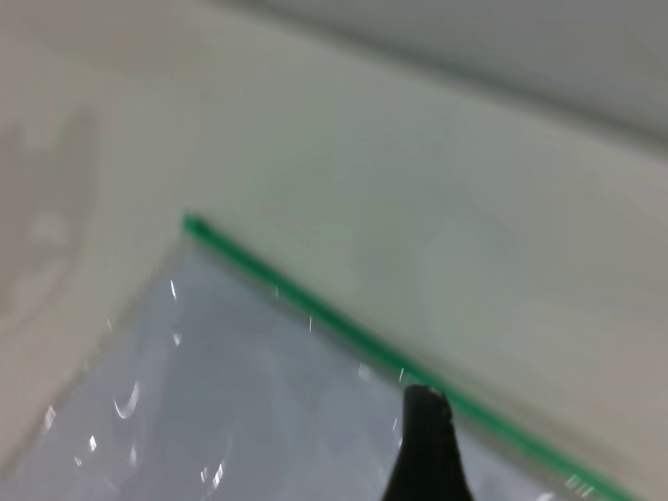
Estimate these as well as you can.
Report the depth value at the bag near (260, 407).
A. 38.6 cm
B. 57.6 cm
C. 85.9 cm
A
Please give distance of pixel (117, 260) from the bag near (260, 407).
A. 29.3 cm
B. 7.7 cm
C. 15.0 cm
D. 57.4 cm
C
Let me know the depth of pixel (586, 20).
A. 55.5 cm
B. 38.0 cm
B
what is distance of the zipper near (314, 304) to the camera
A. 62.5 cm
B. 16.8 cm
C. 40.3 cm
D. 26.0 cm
C
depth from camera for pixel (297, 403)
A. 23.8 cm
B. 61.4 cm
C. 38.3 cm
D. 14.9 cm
C
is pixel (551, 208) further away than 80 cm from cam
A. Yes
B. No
B
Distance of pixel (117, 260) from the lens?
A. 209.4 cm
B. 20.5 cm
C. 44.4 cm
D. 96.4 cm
C
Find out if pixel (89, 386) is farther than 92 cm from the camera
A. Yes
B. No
B
